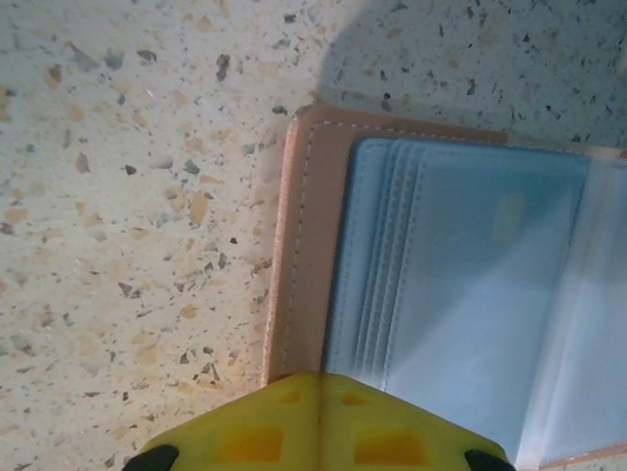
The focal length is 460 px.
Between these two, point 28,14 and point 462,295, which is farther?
point 462,295

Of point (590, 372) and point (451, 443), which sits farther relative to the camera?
point (590, 372)

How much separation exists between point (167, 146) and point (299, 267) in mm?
32

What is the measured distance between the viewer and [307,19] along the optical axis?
82mm

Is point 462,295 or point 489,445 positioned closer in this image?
point 489,445

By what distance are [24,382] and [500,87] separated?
4.56 inches

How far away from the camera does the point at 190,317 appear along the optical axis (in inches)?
3.41

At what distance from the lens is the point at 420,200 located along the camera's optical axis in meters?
0.090

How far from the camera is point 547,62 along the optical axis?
0.377 feet

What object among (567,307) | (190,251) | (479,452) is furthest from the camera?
(567,307)

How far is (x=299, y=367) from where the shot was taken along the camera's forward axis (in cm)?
9.4

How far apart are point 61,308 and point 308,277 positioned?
43 mm

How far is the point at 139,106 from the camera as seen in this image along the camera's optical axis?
0.072 metres

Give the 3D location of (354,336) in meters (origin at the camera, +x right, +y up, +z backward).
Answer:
(0.008, -0.021, -0.094)

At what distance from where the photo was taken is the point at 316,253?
8.8 centimetres

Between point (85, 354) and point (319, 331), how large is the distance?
4.3cm

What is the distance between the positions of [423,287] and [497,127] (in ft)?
0.153

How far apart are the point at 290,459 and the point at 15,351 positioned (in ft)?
0.158

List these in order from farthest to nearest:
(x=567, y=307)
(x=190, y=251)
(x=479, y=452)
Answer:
1. (x=567, y=307)
2. (x=190, y=251)
3. (x=479, y=452)

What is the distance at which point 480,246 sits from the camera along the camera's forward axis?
0.328ft

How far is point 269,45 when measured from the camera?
0.080 m

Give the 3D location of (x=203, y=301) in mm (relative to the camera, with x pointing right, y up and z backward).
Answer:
(-21, -12, -87)

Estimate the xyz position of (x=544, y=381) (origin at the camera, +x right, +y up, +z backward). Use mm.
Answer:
(66, -41, -129)
